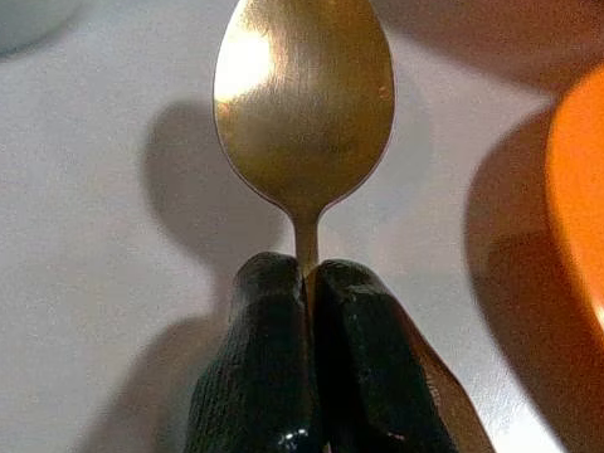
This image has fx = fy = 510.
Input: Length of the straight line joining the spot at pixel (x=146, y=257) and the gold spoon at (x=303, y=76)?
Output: About 55 mm.
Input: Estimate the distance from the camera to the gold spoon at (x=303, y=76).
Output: About 115 mm.
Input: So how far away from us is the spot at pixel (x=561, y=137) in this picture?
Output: About 129 mm.
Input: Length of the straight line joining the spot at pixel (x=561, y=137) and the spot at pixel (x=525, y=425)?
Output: About 68 mm.
